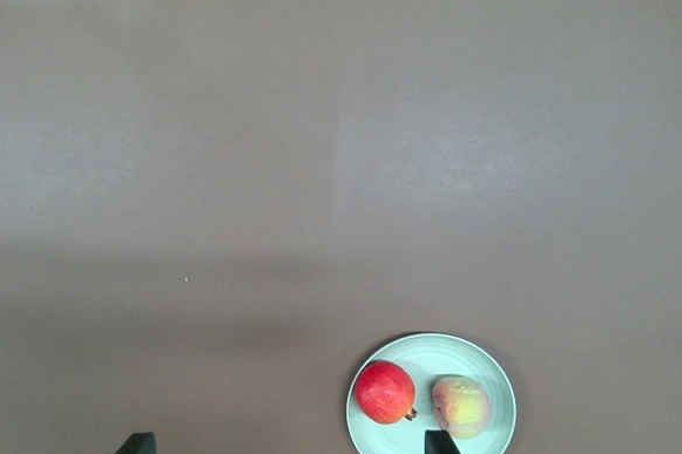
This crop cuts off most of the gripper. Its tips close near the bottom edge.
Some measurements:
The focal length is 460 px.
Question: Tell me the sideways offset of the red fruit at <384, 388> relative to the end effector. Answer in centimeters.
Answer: Right 9 centimeters

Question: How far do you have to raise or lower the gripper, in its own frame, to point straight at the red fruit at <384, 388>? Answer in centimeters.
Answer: Down 13 centimeters

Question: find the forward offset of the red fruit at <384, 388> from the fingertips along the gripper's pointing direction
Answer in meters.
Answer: Roughly 0.39 meters

